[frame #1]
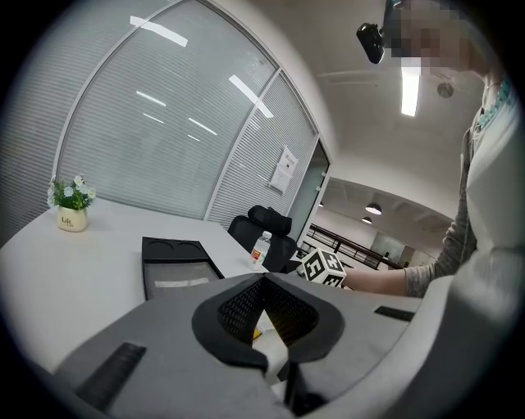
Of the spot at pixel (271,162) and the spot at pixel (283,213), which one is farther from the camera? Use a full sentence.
When the spot at pixel (283,213) and the spot at pixel (271,162) are compared by camera distance, the farther is the spot at pixel (283,213).
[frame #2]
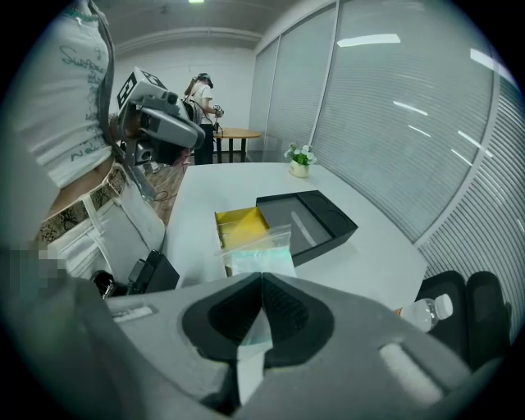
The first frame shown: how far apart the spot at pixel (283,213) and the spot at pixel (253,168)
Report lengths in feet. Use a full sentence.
The distance from the spot at pixel (283,213) to the spot at pixel (253,168) is 2.8 feet.
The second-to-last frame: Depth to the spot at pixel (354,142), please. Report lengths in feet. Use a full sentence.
The range from the camera to the spot at pixel (354,142) is 7.5 feet.
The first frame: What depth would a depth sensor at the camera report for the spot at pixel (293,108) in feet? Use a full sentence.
The spot at pixel (293,108) lies at roughly 4.0 feet from the camera.
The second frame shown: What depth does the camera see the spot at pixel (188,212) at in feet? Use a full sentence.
The z-distance from the camera to the spot at pixel (188,212) is 1.2 feet.
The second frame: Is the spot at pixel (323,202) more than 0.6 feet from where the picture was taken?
yep
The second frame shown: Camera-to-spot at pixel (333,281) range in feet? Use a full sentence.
From where the picture was taken, the spot at pixel (333,281) is about 0.9 feet away.
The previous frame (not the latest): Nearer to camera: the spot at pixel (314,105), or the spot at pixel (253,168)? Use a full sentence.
Looking at the spot at pixel (314,105) and the spot at pixel (253,168), what sits nearer the lens is the spot at pixel (253,168).
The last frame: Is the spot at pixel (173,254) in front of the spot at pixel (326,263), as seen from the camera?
yep
